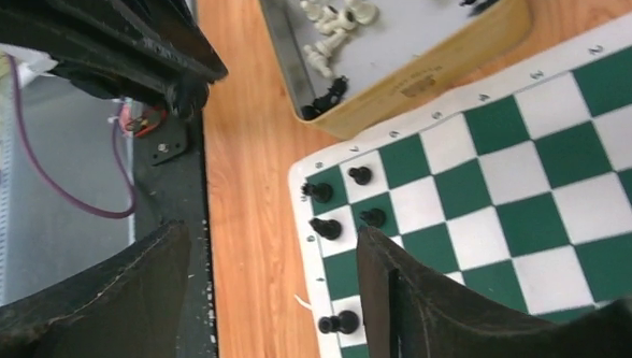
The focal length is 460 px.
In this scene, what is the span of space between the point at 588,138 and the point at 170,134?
41.8cm

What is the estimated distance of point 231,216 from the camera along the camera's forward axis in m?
0.47

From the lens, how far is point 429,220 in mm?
353

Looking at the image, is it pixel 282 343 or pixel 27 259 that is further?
pixel 27 259

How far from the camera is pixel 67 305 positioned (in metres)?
0.08

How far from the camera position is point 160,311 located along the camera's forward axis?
11.2cm

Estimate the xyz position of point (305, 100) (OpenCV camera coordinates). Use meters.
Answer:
(-0.010, -0.070, 0.411)

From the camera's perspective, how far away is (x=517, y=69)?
337 millimetres

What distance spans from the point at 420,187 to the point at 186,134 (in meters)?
0.28

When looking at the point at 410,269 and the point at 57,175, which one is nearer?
the point at 410,269

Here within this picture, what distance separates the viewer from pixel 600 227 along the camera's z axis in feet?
0.96

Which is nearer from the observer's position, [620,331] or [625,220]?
[620,331]

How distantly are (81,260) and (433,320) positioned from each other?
24.75 inches

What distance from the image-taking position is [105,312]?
3.14 inches

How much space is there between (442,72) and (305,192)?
0.14 m

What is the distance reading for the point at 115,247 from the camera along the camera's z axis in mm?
561

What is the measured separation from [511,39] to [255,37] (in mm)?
265

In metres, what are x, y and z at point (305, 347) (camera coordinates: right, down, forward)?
(-0.009, 0.144, 0.394)

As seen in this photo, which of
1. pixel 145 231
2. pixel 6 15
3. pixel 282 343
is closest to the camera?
pixel 6 15

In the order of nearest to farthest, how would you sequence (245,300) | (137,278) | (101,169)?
1. (137,278)
2. (245,300)
3. (101,169)

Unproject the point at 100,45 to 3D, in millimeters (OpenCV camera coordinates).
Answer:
(-83, -51, 172)

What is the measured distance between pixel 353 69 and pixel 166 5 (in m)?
0.24

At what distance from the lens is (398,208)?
0.37 metres
